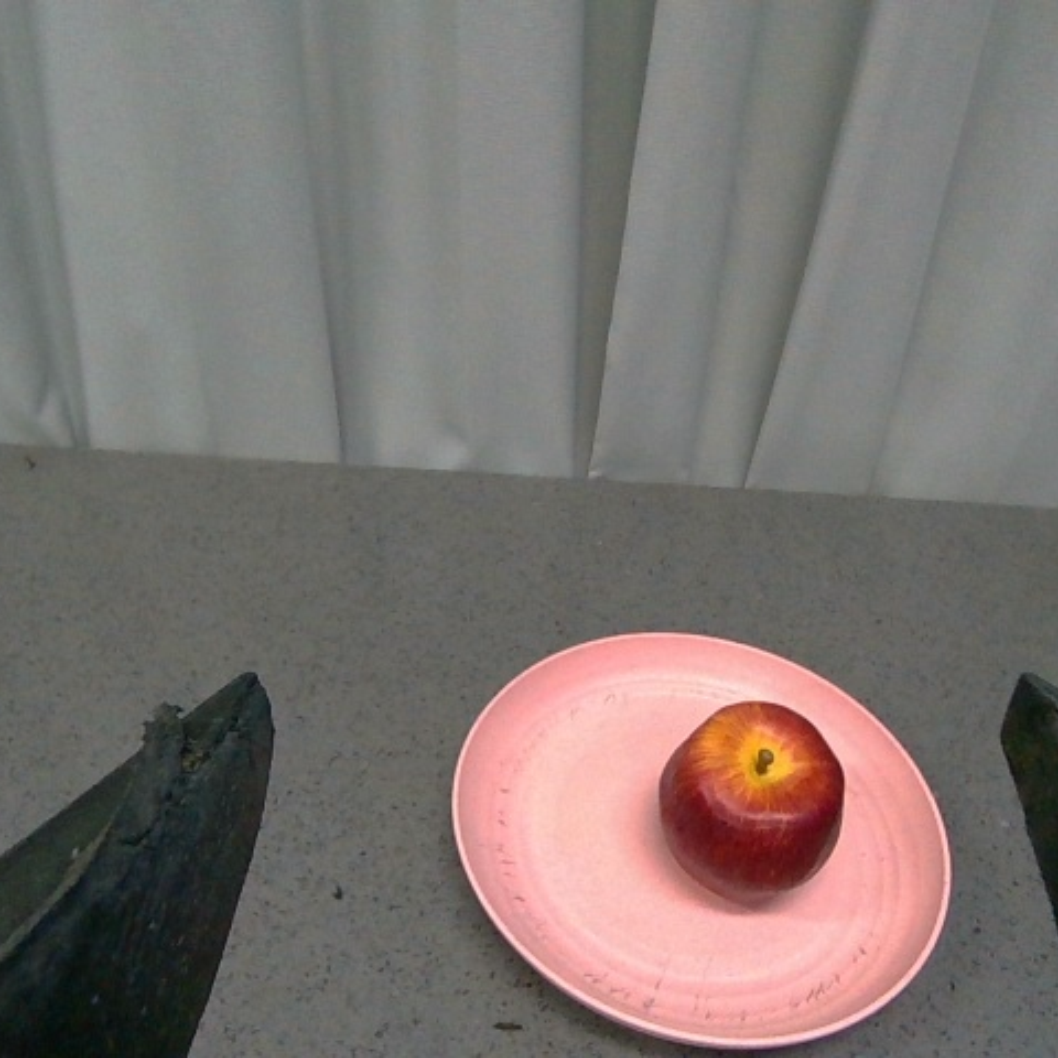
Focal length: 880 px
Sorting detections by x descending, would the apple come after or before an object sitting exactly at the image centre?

before

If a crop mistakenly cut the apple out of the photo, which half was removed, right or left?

right

